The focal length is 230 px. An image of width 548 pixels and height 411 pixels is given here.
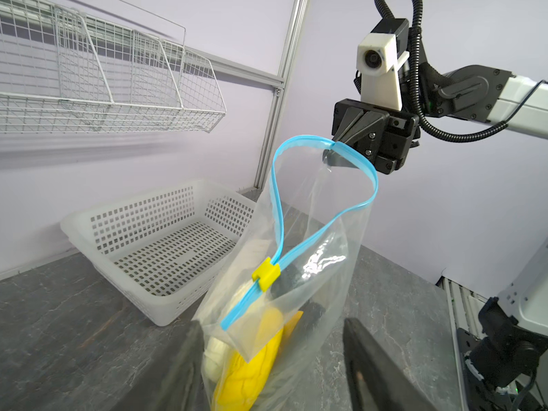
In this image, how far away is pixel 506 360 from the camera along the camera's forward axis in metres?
0.415

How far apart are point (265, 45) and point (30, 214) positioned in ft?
2.316

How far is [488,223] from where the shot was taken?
2.209ft

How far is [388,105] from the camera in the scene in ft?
0.941

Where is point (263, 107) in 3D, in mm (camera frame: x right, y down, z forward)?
(-40, -337, 848)

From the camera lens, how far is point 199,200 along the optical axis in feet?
2.113

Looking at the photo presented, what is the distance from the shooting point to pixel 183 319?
1.318 feet

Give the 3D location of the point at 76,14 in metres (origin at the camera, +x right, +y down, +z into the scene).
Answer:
(-0.278, -0.251, 0.315)

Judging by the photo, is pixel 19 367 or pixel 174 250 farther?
pixel 174 250

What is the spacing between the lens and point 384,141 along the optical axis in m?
0.290

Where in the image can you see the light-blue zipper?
[372, 178]

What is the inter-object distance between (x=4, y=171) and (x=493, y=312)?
0.867m

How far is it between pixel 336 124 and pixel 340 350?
0.277 m

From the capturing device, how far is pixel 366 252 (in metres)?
0.754

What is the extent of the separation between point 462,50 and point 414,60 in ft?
1.551

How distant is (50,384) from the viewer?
284 mm

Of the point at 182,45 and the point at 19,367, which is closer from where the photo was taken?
the point at 19,367

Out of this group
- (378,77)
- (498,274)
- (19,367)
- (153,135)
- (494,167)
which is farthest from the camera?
(498,274)
